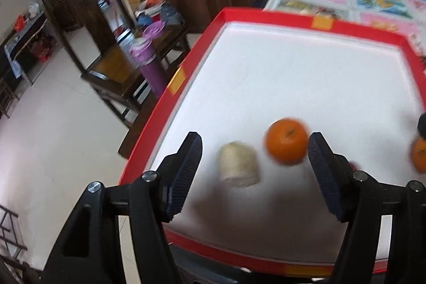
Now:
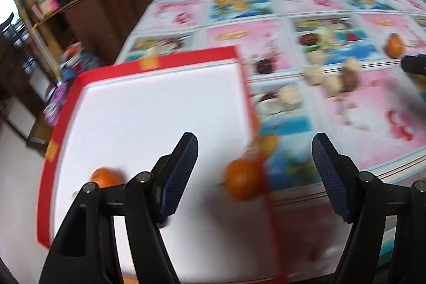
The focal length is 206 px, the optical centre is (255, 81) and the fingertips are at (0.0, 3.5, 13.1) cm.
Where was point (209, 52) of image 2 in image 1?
[382, 34]
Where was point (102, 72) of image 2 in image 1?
[254, 15]
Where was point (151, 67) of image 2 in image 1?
[321, 27]
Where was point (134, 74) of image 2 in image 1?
[297, 28]
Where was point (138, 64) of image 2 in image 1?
[308, 19]
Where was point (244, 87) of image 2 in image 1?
[418, 75]
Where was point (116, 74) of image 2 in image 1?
[274, 22]
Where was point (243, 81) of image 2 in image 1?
[417, 69]
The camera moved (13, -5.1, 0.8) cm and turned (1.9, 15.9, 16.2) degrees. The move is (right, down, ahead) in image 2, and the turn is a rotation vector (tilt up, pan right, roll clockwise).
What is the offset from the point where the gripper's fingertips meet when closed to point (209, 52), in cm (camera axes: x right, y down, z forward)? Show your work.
In image 1: (382, 34)
Lens distortion: too large to triangulate
Depth by eye ≈ 24.9 cm
Right of the camera = (x − centre x) × depth / focal length = (209 − 255) × 24.9 / 206 = -5.6 cm
Down from the camera = (y − centre y) × depth / focal length = (52 − 81) × 24.9 / 206 = -3.5 cm
From the fingertips = (right, down, depth) − fingertips = (-5.6, -3.5, 24.9) − (0.0, 3.5, 13.1) = (-5.6, -7.0, 11.8) cm
Would the fingertips close on that exact spot? no
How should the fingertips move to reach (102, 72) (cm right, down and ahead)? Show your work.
In image 1: (254, 15)
Lens distortion: too large to triangulate
Depth by eye ≈ 23.7 cm
Right of the camera ≈ -21.9 cm
Down from the camera ≈ -1.3 cm
From the fingertips = (right, down, depth) − fingertips = (-21.9, -1.3, 23.7) − (0.0, 3.5, 13.1) = (-21.9, -4.8, 10.6) cm
Would the fingertips close on that exact spot? no
